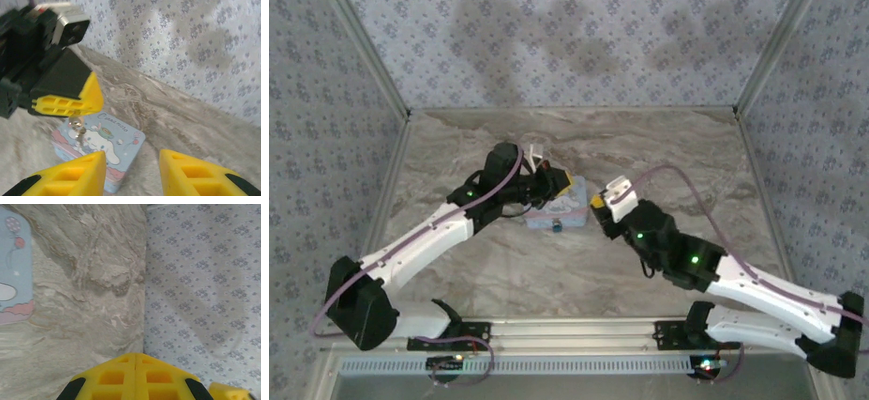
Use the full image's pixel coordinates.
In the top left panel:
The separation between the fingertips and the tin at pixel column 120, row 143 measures 258mm.
